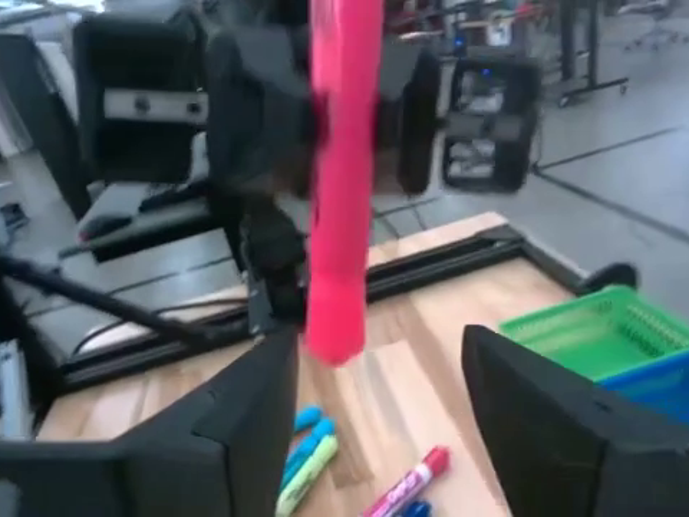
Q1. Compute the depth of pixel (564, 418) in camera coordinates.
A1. 2.6 inches

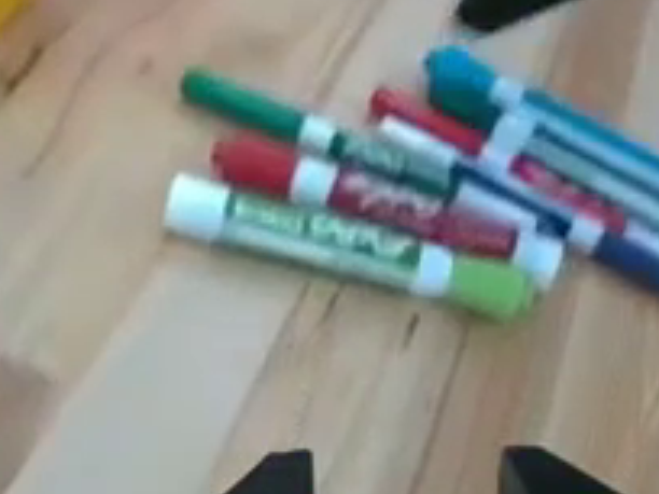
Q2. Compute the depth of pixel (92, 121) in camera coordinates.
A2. 14.4 inches

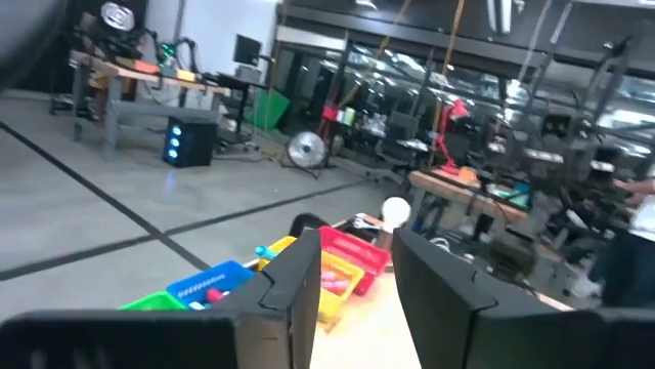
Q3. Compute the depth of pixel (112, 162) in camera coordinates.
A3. 119.7 inches

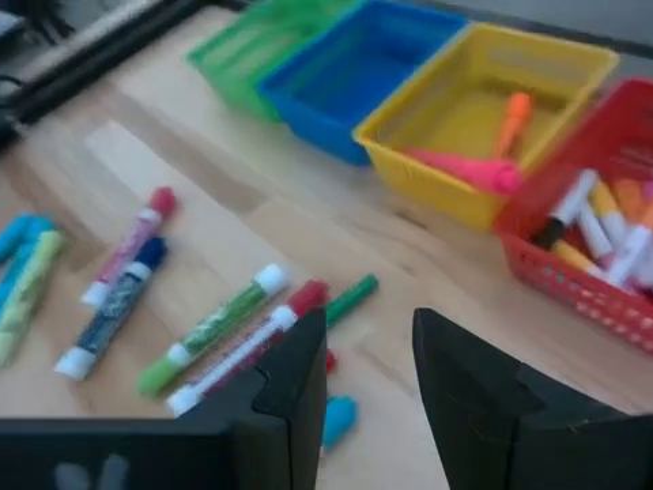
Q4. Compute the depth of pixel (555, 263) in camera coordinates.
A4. 8.8 inches

